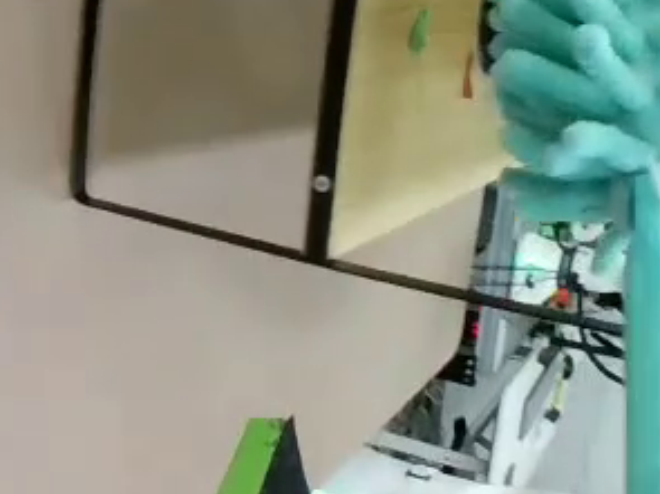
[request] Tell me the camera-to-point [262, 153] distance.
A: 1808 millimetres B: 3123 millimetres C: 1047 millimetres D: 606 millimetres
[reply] D: 606 millimetres
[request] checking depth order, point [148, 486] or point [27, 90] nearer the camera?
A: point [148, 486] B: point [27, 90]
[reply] B: point [27, 90]
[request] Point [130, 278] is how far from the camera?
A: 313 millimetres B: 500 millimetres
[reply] B: 500 millimetres
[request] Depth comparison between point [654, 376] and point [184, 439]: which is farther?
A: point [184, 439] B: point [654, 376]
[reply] A: point [184, 439]
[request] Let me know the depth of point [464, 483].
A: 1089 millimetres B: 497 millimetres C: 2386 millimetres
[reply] A: 1089 millimetres
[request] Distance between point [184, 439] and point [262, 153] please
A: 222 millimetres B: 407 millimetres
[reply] A: 222 millimetres
